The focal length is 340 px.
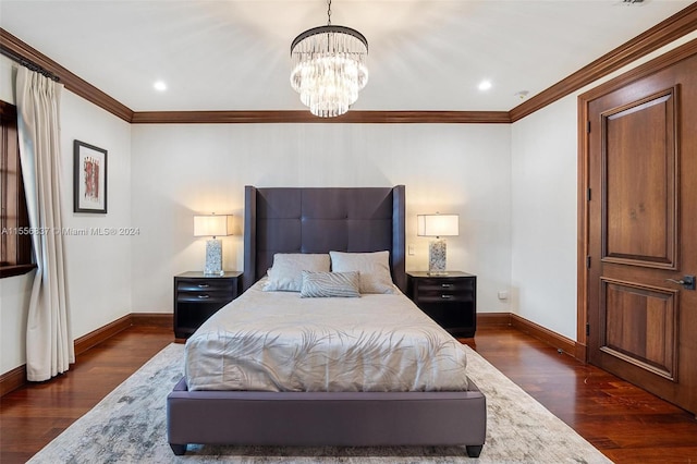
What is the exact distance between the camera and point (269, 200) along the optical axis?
4.20m

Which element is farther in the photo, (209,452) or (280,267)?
(280,267)

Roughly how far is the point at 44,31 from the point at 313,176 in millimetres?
2706

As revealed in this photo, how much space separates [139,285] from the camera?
439cm

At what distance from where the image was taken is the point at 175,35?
103 inches

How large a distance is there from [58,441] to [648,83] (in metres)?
4.75

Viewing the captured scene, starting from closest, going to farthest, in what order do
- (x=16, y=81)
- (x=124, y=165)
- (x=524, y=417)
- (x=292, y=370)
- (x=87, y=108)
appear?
(x=292, y=370) → (x=524, y=417) → (x=16, y=81) → (x=87, y=108) → (x=124, y=165)

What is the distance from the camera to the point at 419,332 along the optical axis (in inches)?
78.6

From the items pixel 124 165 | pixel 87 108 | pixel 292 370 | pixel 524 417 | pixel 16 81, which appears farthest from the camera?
pixel 124 165

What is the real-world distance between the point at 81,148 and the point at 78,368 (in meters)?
2.15

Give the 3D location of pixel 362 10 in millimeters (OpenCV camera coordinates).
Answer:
(92, -1495, 2320)

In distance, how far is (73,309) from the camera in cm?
341

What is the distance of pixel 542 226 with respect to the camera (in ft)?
12.8

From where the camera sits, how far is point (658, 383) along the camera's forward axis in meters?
2.59

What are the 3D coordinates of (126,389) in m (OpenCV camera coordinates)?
(-1.72, 1.22, 2.67)

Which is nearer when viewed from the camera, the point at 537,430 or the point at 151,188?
the point at 537,430

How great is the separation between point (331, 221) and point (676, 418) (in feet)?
11.0

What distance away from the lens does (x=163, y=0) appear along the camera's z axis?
2.22 m

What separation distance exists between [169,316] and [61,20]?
127 inches

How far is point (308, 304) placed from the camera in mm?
2750

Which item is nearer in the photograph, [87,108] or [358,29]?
[358,29]

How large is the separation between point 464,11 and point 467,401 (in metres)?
2.45

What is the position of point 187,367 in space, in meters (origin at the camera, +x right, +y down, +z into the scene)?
(-0.90, 0.76, 1.92)
